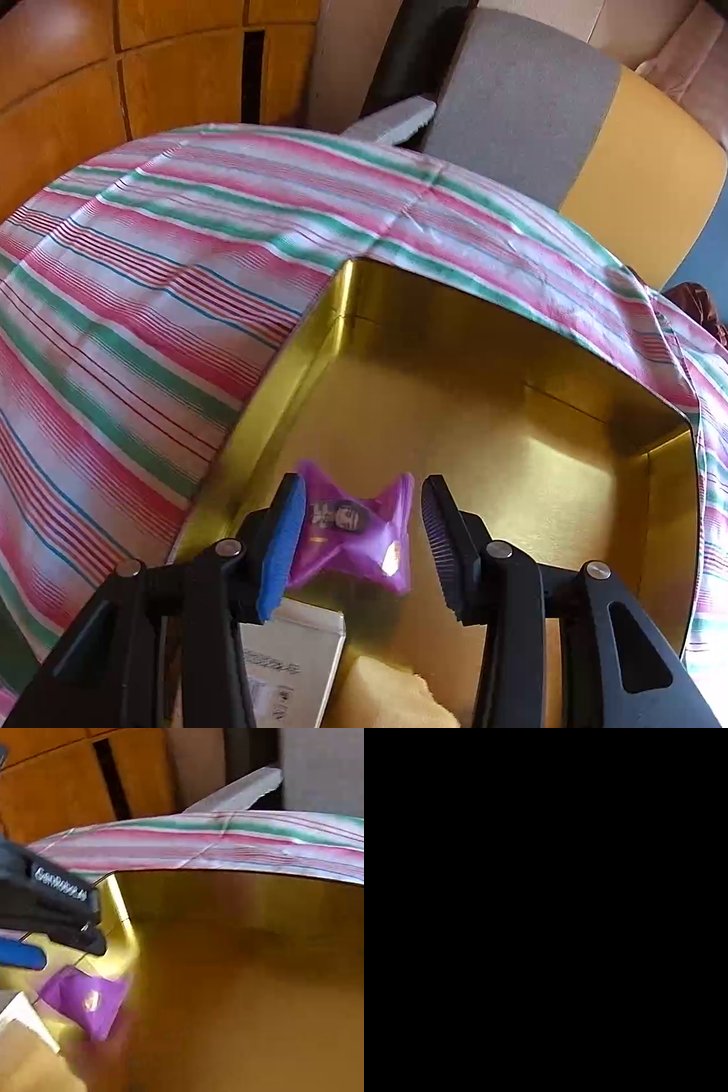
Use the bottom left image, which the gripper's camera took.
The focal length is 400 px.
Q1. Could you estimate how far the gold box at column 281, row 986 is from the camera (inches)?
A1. 10.3

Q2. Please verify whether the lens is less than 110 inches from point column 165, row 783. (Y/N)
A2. Y.

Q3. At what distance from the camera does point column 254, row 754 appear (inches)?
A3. 41.7

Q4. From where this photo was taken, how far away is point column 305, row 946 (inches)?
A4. 11.7

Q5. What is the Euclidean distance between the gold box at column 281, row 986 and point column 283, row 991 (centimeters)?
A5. 0.5

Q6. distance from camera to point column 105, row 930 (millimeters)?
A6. 369

